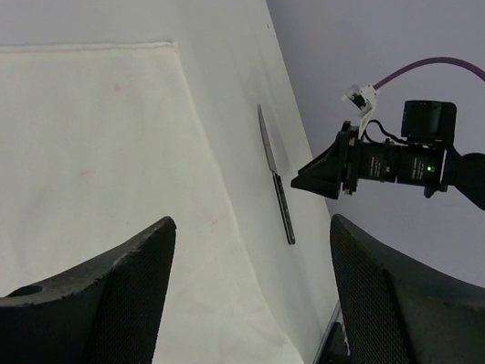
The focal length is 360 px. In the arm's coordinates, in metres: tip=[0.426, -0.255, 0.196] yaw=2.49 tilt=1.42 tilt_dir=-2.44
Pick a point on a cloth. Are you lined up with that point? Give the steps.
Cloth: at (81, 146)
Where the gripper would land if lowered straight down: (27, 268)
Offset right in the picture ≈ 0.017 m
Offset up in the picture ≈ 0.102 m
Picture right, in the arm's axes = (cos(yaw), sin(yaw)) = (cos(2.49), sin(2.49)) = (-0.795, 0.606)
Picture up, in the arm's axes = (-sin(yaw), cos(yaw)) = (-0.606, -0.795)
Move = offset right × picture right + offset up × picture up = 0.017 × (-0.795, 0.606) + 0.102 × (-0.606, -0.795) = (-0.075, -0.071) m
New position = tip + move = (0.426, -0.255) + (-0.075, -0.071) = (0.351, -0.326) m
Distance to move = √((-0.075)² + (-0.071)²) = 0.103 m
Lined up (within 0.02 m)? 0.103 ≥ 0.02, so no
